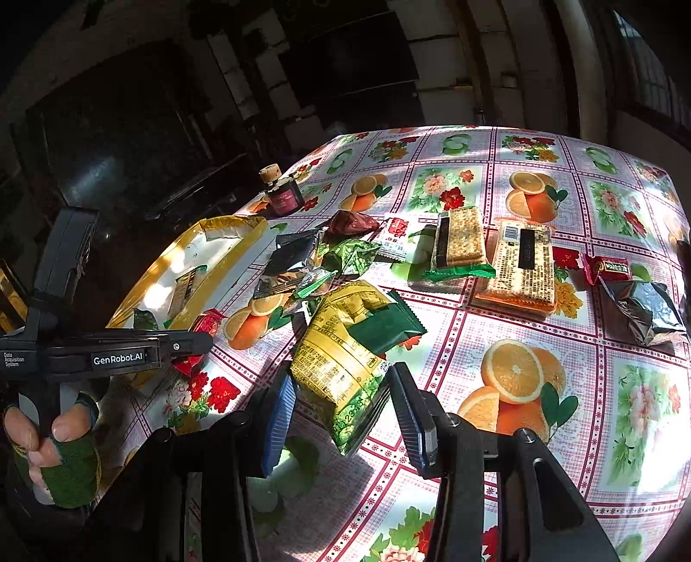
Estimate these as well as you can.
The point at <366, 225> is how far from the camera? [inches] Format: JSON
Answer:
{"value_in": 11.6}
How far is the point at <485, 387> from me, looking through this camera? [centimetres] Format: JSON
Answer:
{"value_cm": 14.5}
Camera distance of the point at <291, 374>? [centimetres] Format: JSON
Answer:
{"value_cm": 10.9}
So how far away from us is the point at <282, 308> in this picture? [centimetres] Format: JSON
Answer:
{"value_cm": 26.8}
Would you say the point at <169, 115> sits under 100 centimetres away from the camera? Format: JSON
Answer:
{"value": false}
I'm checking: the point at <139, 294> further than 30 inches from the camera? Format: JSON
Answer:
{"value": false}
